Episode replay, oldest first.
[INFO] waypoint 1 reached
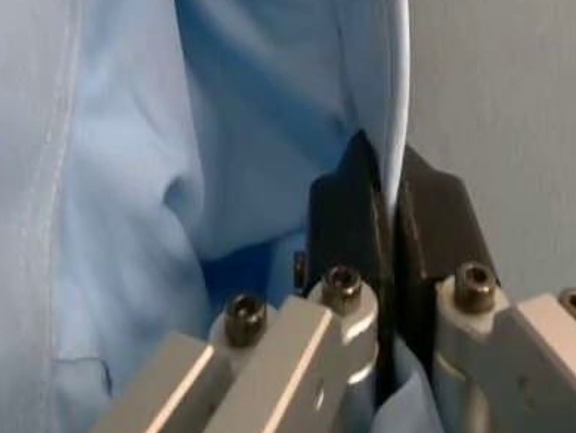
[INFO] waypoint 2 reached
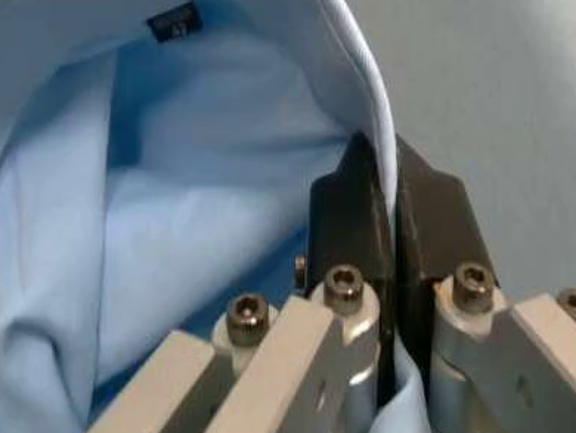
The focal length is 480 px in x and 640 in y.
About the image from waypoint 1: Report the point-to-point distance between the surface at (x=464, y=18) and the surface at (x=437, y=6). about 33 mm
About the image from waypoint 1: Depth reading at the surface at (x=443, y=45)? about 480 mm
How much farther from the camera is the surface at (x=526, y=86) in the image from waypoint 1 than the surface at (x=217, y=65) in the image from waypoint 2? 261 mm
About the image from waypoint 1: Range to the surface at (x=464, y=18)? about 470 mm
